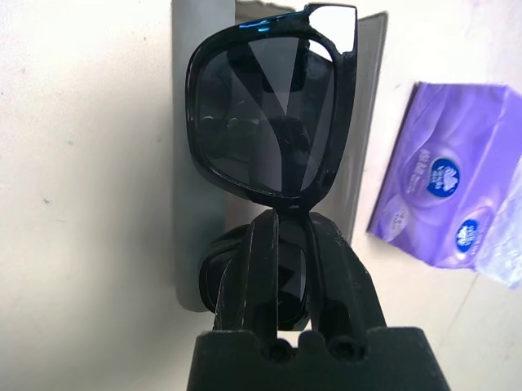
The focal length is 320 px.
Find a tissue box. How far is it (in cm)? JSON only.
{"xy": [444, 191], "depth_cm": 20.4}
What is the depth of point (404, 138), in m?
0.231
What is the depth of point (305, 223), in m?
0.116
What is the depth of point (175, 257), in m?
0.181
